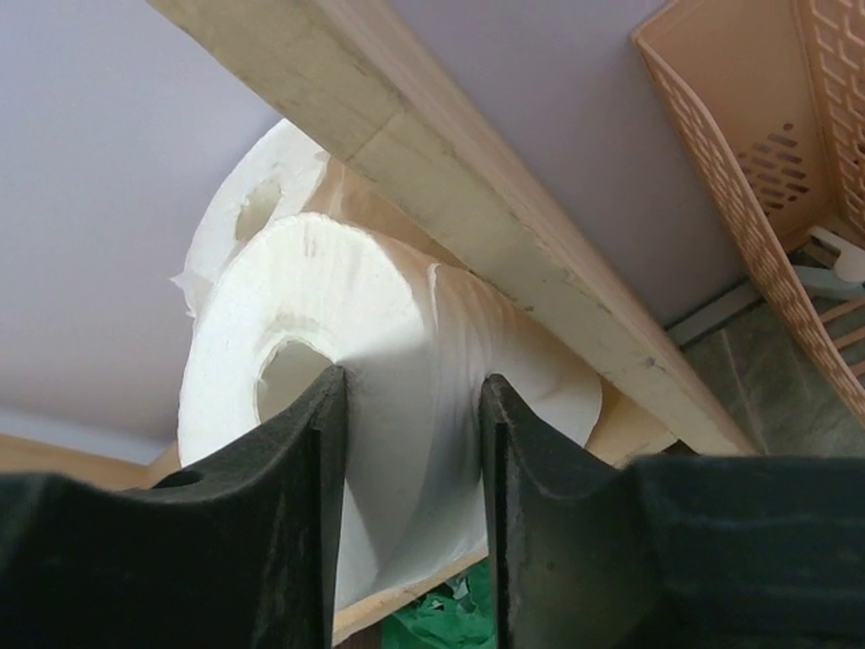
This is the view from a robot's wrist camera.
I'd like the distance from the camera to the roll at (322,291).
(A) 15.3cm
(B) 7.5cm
A
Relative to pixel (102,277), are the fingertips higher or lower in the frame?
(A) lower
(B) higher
A
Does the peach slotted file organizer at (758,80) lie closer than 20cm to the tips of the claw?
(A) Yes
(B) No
B
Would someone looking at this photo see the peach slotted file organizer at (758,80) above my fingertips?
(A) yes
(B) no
A
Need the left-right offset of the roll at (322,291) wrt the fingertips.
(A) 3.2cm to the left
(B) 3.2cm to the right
A
